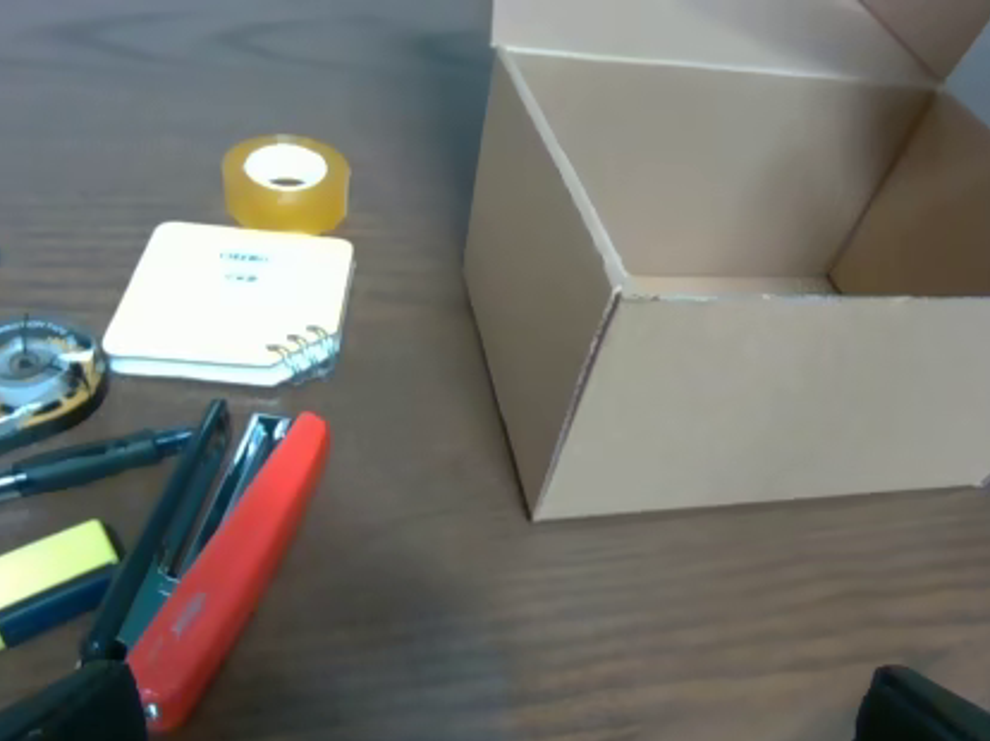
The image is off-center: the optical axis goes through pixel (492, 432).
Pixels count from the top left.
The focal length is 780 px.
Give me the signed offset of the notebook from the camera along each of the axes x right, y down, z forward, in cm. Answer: (-9.7, -4.3, 28.7)
